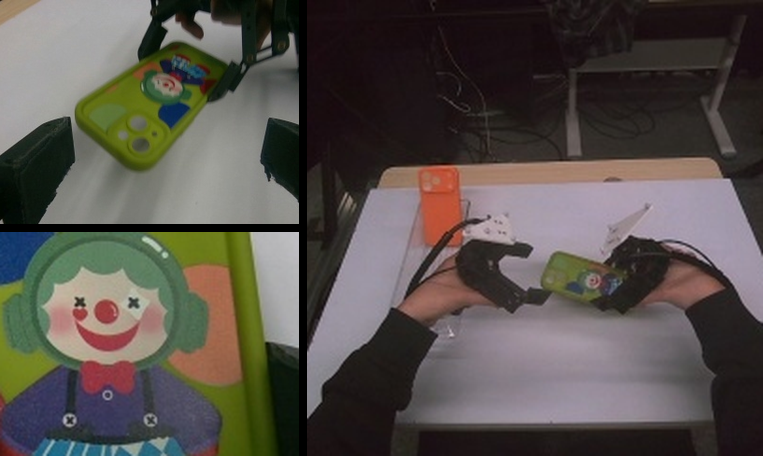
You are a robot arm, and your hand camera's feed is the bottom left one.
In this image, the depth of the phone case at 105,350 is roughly 8.2 centimeters.
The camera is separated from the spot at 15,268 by 8.2 centimeters.
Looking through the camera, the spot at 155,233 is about 9.0 centimeters away.
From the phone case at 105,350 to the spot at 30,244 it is 2.8 centimeters.
